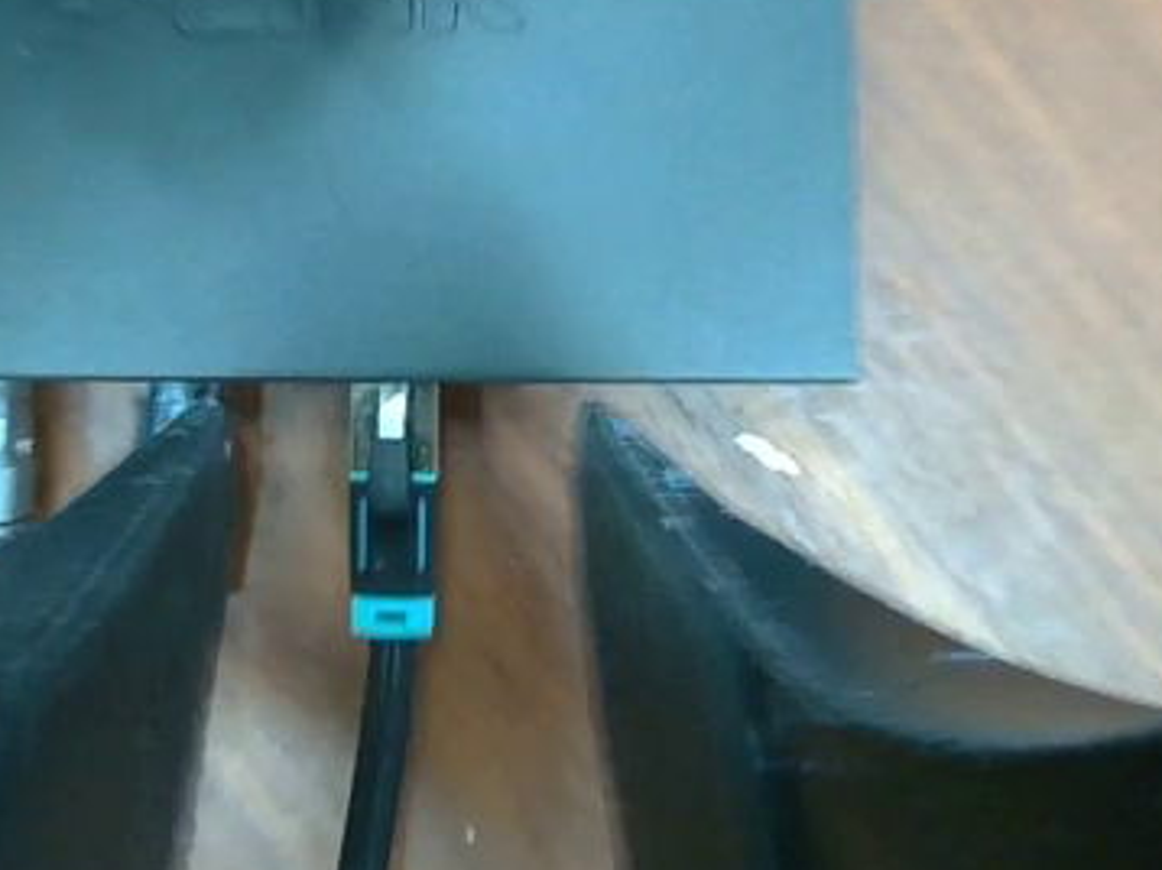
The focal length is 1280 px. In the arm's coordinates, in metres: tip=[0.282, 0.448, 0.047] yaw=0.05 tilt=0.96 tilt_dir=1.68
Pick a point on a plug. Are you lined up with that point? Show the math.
Plug: pixel (387, 517)
Spot straight below the gripper: (404, 432)
Gap right in the image ~ -0.003 m
Gap up in the image ~ -0.012 m
Image right, in the arm's axes = (cos(yaw), sin(yaw)) = (cos(0.05), sin(0.05)) = (0.999, 0.050)
Image up, in the arm's axes = (-sin(yaw), cos(yaw)) = (-0.050, 0.999)
Move = gap right * image right + gap up * image up = -0.003 * (0.999, 0.050) + (-0.012) * (-0.050, 0.999) = (-0.002, -0.012) m
Goal = tip + move = (0.282, 0.448) + (-0.002, -0.012) = (0.280, 0.436) m
Distance to move = sqrt((-0.002)**2 + (-0.012)**2) = 0.012 m
Lined up (within 0.02 m)? 0.012 < 0.02, so yes
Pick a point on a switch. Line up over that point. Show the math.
Switch: pixel (251, 134)
Spot straight below the gripper: (404, 432)
Gap right in the image ~ -0.019 m
Gap up in the image ~ 0.037 m
Image right, in the arm's axes = (cos(yaw), sin(yaw)) = (cos(0.05), sin(0.05)) = (0.999, 0.050)
Image up, in the arm's axes = (-sin(yaw), cos(yaw)) = (-0.050, 0.999)
Move = gap right * image right + gap up * image up = -0.019 * (0.999, 0.050) + 0.037 * (-0.050, 0.999) = (-0.021, 0.036) m
Goal = tip + move = (0.282, 0.448) + (-0.021, 0.036) = (0.261, 0.484) m
Distance to move = sqrt((-0.021)**2 + 0.036**2) = 0.042 m
Lined up before the move (within 0.02 m)? 0.042 >= 0.02, so no
